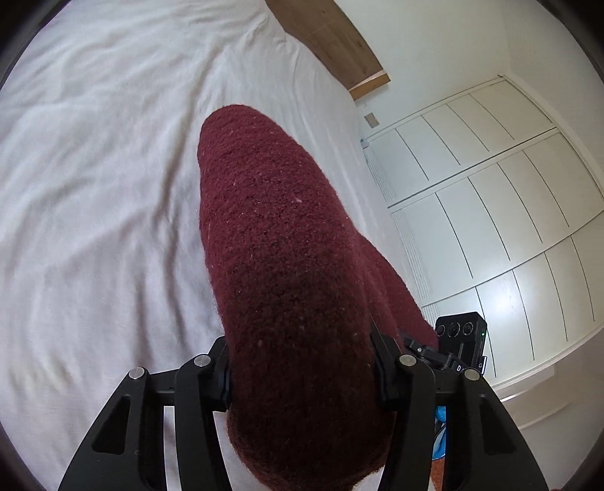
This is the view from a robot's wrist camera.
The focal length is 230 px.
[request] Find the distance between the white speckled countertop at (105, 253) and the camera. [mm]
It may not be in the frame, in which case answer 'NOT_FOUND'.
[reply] NOT_FOUND
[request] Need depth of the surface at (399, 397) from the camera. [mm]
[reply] 69 mm.
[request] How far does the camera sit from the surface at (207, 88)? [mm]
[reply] 254 mm.
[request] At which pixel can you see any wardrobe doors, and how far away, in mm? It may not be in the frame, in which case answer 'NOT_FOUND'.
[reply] (490, 211), 1250 mm
